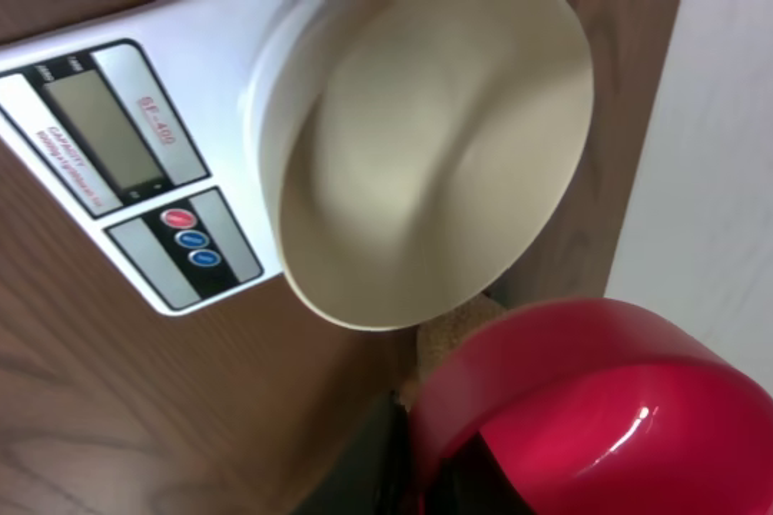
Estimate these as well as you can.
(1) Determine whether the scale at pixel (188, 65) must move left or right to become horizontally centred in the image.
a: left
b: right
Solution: b
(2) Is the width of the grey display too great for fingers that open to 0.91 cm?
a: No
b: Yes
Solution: b
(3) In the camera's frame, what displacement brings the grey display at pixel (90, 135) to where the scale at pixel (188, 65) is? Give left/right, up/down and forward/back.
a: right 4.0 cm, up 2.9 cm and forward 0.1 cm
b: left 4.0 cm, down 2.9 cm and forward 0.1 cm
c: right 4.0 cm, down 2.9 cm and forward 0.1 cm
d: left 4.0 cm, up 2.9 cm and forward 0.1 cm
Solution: a
